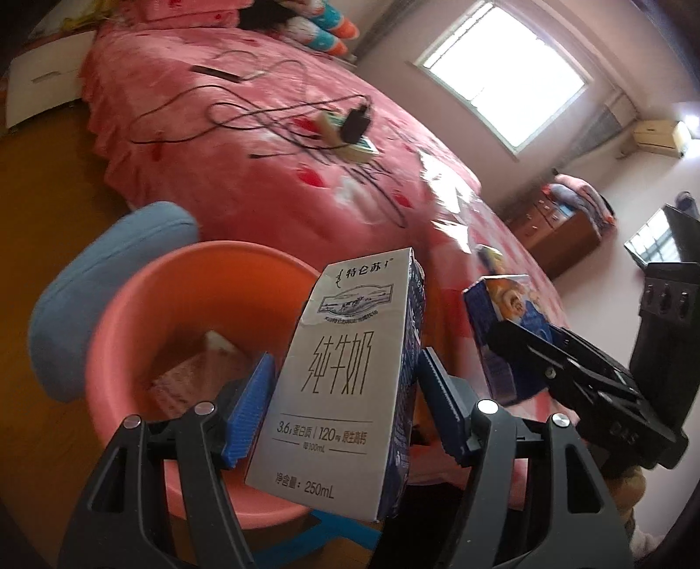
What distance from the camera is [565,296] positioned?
4.018 ft

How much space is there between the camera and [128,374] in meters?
0.137

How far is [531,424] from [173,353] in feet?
1.050

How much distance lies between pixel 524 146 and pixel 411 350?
2897 mm

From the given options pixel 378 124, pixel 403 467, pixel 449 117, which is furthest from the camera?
pixel 449 117

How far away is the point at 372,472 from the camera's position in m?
0.070

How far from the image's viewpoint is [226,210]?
324 mm

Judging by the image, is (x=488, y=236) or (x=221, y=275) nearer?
(x=221, y=275)

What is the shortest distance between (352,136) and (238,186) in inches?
11.07

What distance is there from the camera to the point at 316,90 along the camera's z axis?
726 millimetres

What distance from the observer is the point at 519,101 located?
1794 millimetres

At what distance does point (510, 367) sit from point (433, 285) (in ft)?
0.404

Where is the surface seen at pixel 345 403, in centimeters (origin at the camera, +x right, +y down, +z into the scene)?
(0.0, 4.2, 8.9)

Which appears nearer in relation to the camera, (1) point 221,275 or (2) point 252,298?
(1) point 221,275

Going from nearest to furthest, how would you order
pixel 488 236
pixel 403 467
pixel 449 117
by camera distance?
pixel 403 467 < pixel 488 236 < pixel 449 117

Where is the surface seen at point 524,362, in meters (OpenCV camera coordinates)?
(0.083, 0.036, 0.102)

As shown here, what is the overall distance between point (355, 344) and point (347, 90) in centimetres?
119.7

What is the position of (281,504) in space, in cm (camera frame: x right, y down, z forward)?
(-4.1, 13.9, 12.5)

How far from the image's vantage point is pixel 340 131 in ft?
1.587

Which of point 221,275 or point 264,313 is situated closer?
point 221,275

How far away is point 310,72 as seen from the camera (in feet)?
2.851

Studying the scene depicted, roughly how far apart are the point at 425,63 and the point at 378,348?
125.33 inches

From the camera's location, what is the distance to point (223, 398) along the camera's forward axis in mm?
81
